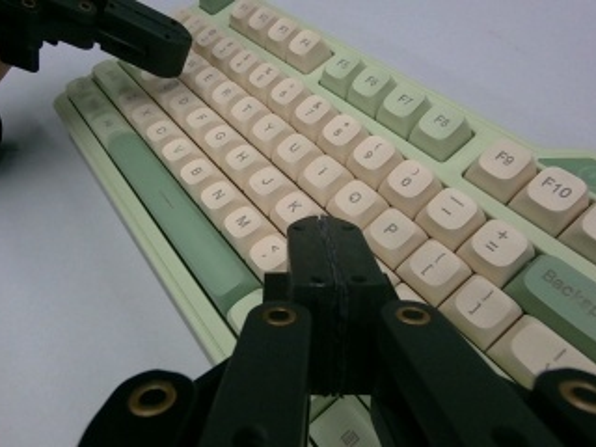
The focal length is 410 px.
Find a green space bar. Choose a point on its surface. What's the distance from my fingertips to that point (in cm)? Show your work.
Where the fingertips would meet: at (316, 246), depth ≈ 11.2 cm
Green space bar: at (220, 270), depth ≈ 15.3 cm
Forward = object depth - fingertip depth = 15.3 - 11.2 = 4.1 cm
Right of the fingertips ≈ -3.3 cm
Down from the fingertips ≈ 1.1 cm
Straight-line distance = √(forward² + right² + down²) = √(4.1² + (-3.3)² + 1.1²) = 5.4 cm
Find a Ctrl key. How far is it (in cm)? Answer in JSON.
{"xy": [341, 429], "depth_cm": 11.5}
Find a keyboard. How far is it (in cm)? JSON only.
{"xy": [522, 233], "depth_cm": 12.9}
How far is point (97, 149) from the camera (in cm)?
21.4
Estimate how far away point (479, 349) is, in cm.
12.2
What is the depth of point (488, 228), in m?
0.133
